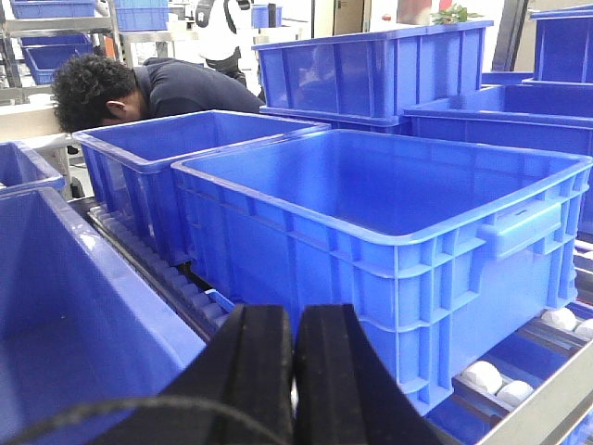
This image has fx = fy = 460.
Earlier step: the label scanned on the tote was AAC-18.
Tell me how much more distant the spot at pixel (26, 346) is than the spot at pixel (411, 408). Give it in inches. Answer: 17.9 inches
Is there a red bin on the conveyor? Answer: No, there is no red bin in view.
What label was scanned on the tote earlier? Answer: The label scanned on the tote was AAC-18.
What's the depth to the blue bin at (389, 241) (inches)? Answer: 12.8 inches
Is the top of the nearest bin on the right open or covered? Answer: Open at the top
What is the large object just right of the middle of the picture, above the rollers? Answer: It is a blue plastic bin.
